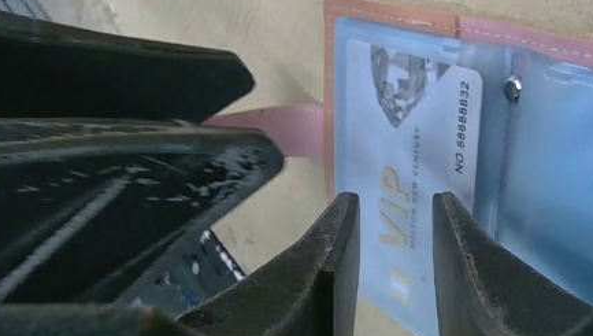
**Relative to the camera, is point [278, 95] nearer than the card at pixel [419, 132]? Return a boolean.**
False

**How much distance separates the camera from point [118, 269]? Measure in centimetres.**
Approx. 15.4 cm

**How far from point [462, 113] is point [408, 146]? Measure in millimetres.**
Approx. 24 mm

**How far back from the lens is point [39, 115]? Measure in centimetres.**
Approx. 18.1 cm

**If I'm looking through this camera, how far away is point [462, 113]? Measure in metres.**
Approx. 0.148 m

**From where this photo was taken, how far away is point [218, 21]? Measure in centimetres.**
Approx. 27.1 cm

